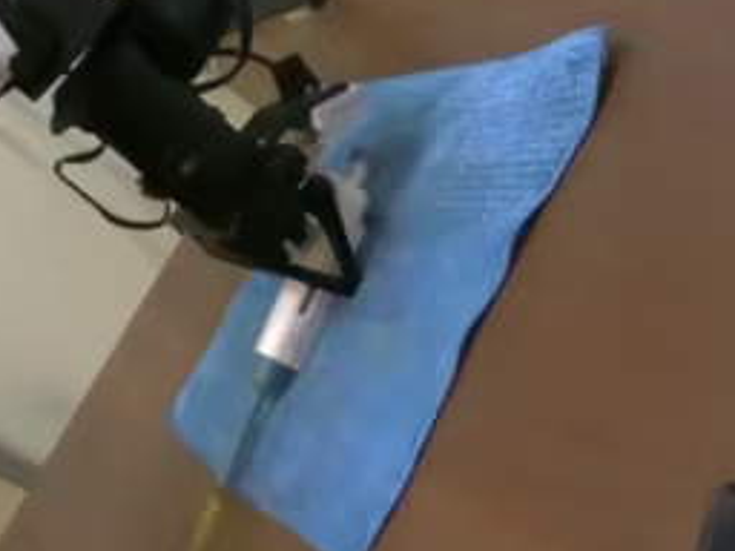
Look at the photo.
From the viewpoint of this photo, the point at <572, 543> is 37cm away.
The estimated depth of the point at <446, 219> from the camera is 55cm.
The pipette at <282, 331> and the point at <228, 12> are 20cm apart.
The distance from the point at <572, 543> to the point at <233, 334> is 38cm.
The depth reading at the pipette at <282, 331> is 59cm.
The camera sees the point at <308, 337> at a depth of 60cm.
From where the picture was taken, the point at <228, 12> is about 56cm away.
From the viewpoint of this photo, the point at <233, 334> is 70cm away.
